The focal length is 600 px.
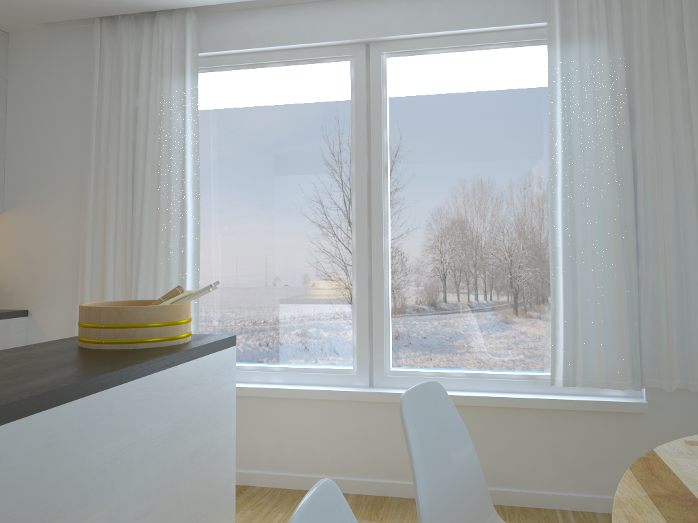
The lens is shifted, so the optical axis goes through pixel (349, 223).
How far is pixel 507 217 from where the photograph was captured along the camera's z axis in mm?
3209

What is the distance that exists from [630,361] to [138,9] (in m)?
3.24

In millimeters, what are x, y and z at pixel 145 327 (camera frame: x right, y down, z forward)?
(-665, 339, 1970)

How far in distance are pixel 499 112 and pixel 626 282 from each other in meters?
1.08

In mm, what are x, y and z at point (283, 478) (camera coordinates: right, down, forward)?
(-358, 1388, 3283)

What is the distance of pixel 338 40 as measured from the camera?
3376 mm

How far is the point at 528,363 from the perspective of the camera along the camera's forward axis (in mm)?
3141

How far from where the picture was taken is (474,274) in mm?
3229

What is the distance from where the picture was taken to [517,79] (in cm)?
324

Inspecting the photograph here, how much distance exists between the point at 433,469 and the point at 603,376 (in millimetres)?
1630

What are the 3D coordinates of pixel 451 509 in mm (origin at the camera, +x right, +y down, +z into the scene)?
(266, 742, 1566)

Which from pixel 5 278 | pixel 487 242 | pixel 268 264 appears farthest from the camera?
pixel 5 278

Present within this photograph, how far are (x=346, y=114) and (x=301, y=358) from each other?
1.41 metres

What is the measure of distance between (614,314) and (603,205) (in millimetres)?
527

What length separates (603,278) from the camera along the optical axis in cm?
291

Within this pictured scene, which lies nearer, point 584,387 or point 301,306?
point 584,387

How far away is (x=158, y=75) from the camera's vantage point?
139 inches

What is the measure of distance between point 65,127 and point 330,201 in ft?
5.70

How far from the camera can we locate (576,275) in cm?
299

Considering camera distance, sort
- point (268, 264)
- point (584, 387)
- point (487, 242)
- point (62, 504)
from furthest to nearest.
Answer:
point (268, 264), point (487, 242), point (584, 387), point (62, 504)

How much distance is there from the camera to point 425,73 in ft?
11.0

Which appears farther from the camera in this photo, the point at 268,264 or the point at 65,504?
the point at 268,264

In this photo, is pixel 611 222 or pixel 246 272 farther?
pixel 246 272
